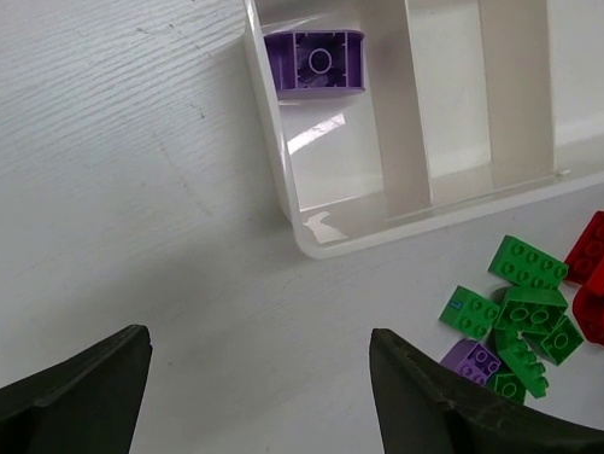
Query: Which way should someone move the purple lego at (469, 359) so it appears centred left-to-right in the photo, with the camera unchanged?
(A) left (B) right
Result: A
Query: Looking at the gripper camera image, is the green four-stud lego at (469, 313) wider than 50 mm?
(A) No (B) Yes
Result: A
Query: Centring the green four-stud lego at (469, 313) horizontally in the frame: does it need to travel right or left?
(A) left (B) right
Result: A
